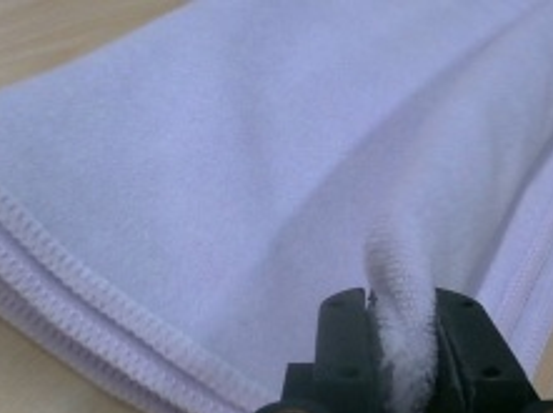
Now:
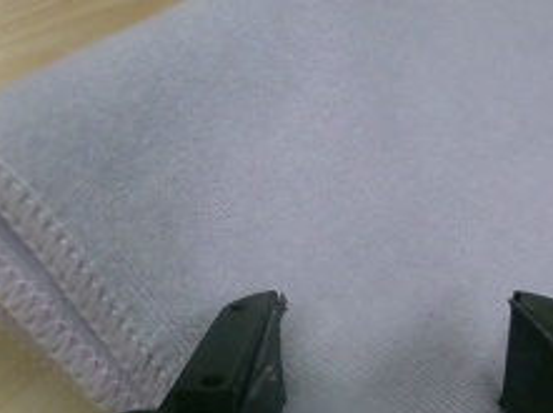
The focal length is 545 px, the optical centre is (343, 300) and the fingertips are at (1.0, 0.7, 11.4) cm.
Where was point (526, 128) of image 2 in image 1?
[351, 136]
